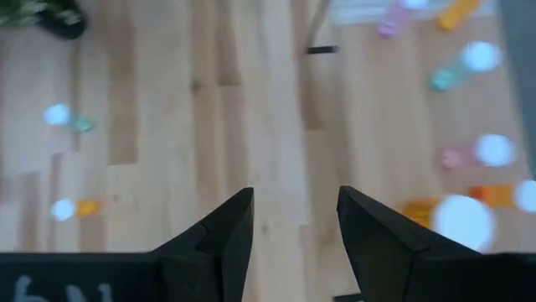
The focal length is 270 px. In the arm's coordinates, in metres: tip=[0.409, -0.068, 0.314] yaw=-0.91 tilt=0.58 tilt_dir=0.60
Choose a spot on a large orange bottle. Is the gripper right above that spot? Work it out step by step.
Large orange bottle: pixel (465, 220)
Spot straight below the gripper: (271, 210)
Gap right in the picture ≈ 0.147 m
Gap up in the picture ≈ -0.010 m
Picture right, in the arm's axes = (cos(yaw), sin(yaw)) = (cos(-0.91), sin(-0.91)) = (0.614, -0.790)
Picture up, in the arm's axes = (-sin(yaw), cos(yaw)) = (0.790, 0.614)
Move = gap right × picture right + gap up × picture up = 0.147 × (0.614, -0.790) + (-0.010) × (0.790, 0.614) = (0.082, -0.122) m
Target = tip + move = (0.409, -0.068) + (0.082, -0.122) = (0.491, -0.190) m
Length of the move = √(0.082² + (-0.122)²) = 0.147 m
Lined up (within 0.02 m)? 0.147 ≥ 0.02, so no
